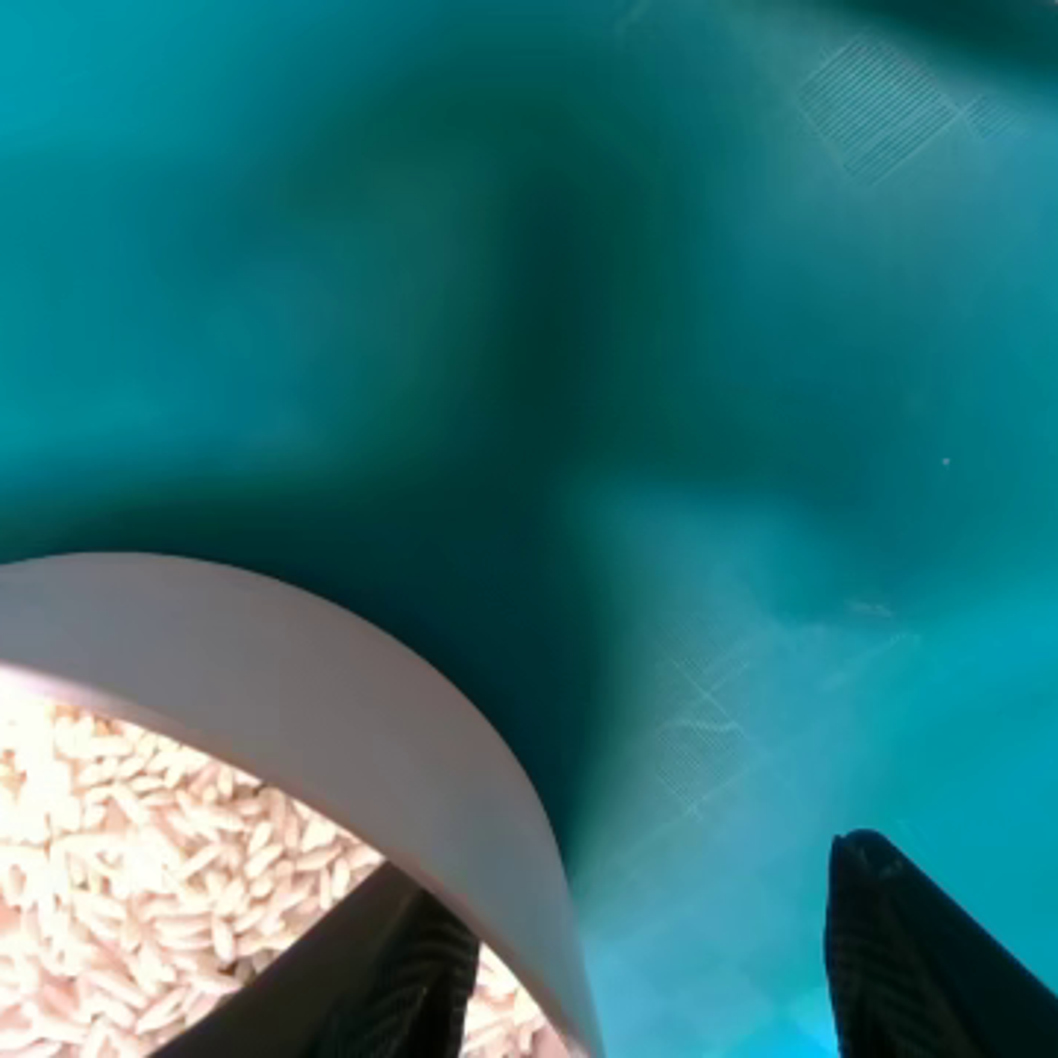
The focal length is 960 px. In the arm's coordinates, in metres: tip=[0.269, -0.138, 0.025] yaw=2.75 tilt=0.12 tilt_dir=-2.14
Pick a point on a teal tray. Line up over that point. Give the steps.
Teal tray: pixel (906, 386)
Spot straight below the gripper: (647, 706)
Offset right in the image ~ 0.030 m
Offset up in the image ~ 0.043 m
Image right, in the arm's axes = (cos(yaw), sin(yaw)) = (cos(2.75), sin(2.75)) = (-0.924, 0.382)
Image up, in the arm's axes = (-sin(yaw), cos(yaw)) = (-0.382, -0.924)
Move = offset right * image right + offset up * image up = 0.030 * (-0.924, 0.382) + 0.043 * (-0.382, -0.924) = (-0.044, -0.028) m
Goal = tip + move = (0.269, -0.138) + (-0.044, -0.028) = (0.225, -0.166) m
Distance to move = sqrt((-0.044)**2 + (-0.028)**2) = 0.052 m
Lined up to begin with (within 0.02 m)? 0.052 >= 0.02, so no
